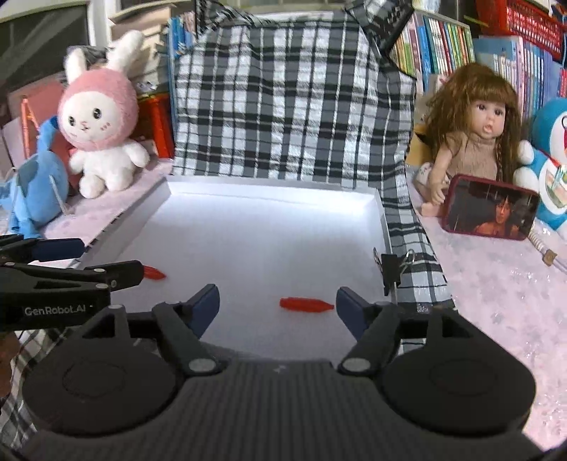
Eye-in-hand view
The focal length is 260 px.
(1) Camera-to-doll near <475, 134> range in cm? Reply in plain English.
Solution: Maybe 28.4 centimeters.
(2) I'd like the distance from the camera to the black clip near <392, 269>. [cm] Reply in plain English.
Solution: It's 21.0 centimeters away.
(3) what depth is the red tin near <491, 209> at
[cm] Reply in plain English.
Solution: That's 27.0 centimeters.
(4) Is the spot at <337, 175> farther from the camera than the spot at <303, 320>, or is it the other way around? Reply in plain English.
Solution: The spot at <337, 175>, it's more distant.
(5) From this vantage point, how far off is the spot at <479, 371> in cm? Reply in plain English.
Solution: Maybe 4.3 centimeters.
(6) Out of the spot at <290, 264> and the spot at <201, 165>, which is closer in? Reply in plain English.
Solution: It looks like the spot at <290, 264> is nearer.
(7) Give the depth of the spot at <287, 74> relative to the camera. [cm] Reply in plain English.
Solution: The depth is 36.6 centimeters.
